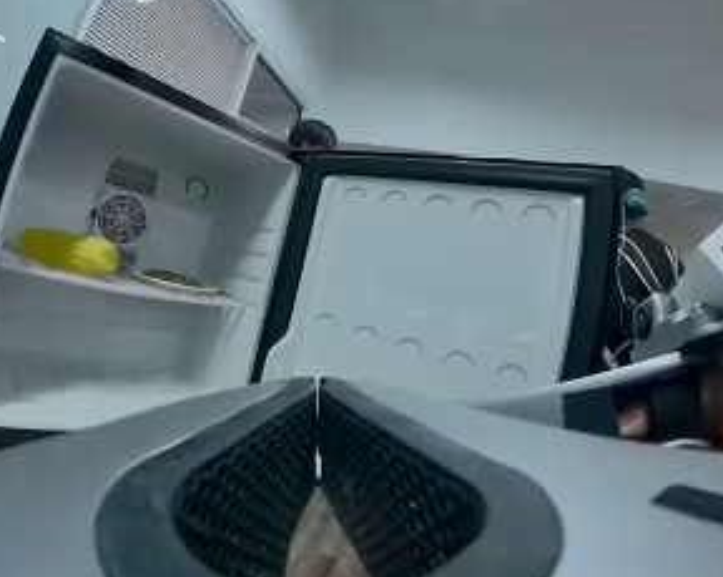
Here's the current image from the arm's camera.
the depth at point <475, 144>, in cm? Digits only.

257.3

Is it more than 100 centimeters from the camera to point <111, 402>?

No.

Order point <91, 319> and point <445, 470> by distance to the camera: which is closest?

point <445, 470>

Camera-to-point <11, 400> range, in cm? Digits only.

35.4

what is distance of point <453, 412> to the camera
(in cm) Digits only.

9.9

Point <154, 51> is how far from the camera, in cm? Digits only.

132.8

